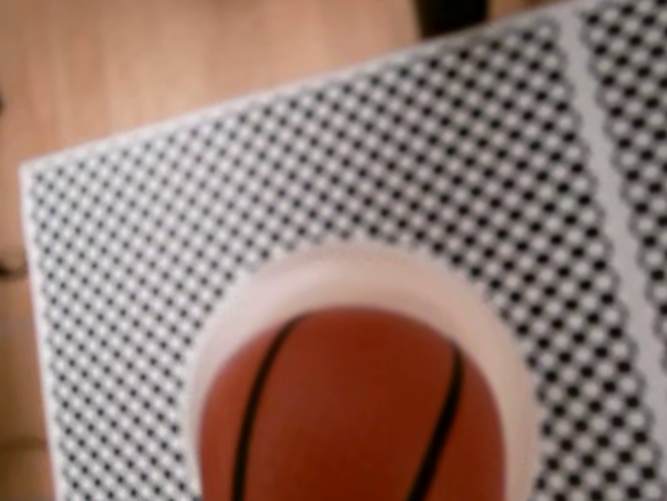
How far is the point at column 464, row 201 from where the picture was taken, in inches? 8.7 inches
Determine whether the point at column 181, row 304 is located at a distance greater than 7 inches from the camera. yes
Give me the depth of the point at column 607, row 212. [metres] 0.208 metres
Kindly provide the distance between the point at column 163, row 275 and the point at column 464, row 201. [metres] 0.154 metres
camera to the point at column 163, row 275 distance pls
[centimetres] 25.6 centimetres
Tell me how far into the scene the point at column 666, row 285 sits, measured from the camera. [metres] 0.202 metres
